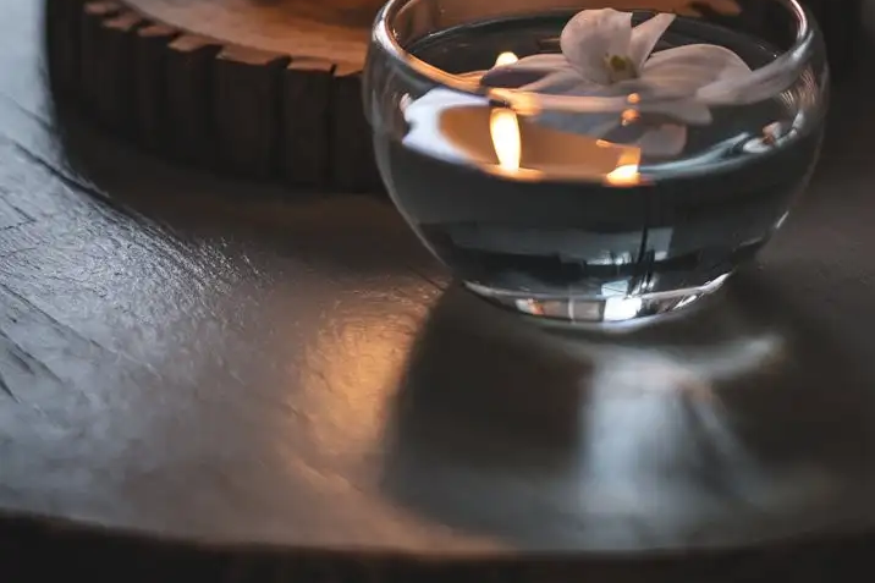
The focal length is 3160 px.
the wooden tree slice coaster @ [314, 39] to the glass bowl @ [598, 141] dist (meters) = 0.192
